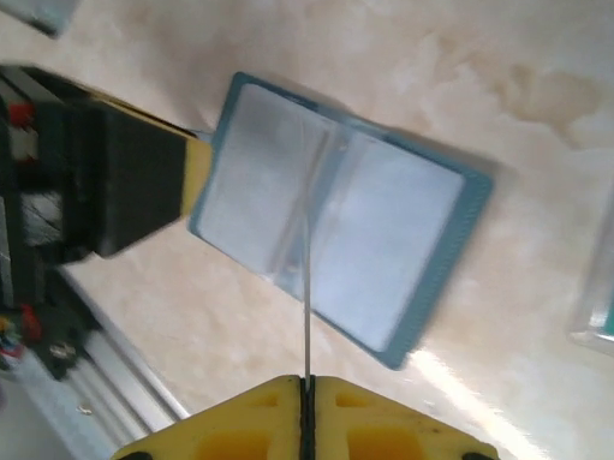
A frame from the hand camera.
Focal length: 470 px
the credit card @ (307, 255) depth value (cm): 25.1
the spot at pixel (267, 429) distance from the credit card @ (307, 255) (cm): 18.1
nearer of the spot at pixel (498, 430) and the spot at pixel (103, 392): spot at pixel (498, 430)
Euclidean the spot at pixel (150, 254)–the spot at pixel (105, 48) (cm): 14.6
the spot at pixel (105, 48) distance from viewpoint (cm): 32.4
